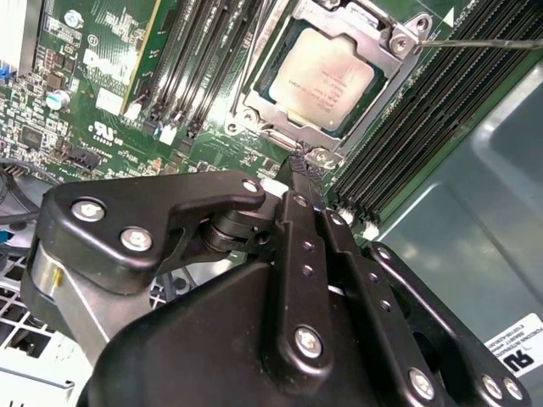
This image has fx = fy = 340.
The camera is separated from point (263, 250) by 0.113 m.
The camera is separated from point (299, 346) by 0.060 m.
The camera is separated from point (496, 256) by 0.147 m.
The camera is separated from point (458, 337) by 0.091 m.
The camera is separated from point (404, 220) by 0.214 m.
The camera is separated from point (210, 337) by 0.062 m.
